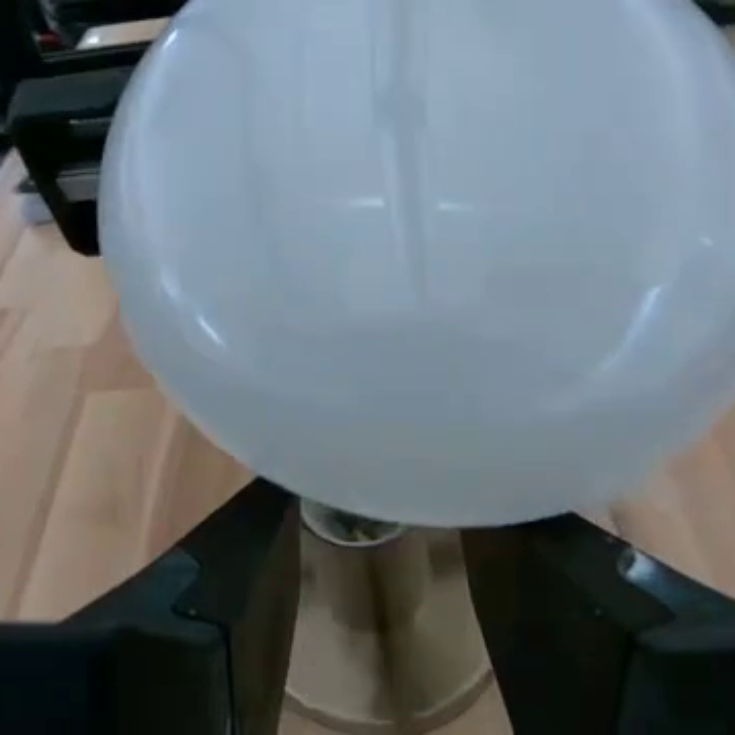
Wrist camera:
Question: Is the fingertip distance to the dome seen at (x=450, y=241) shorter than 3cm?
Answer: no

